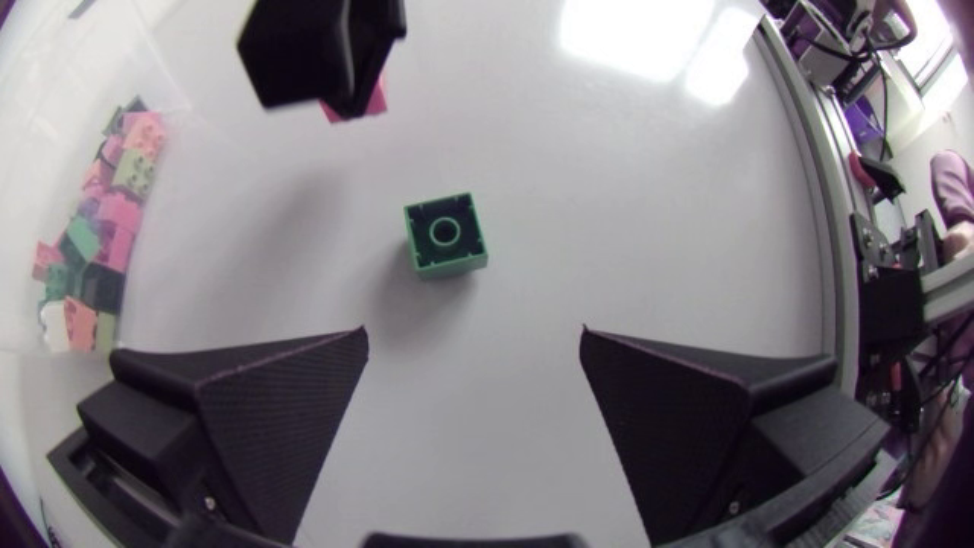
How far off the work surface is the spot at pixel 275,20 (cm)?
Relative to the work surface, the height of the spot at pixel 275,20 is 13 cm.
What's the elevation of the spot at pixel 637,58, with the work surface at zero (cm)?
Relative to the work surface, the height of the spot at pixel 637,58 is 0 cm.
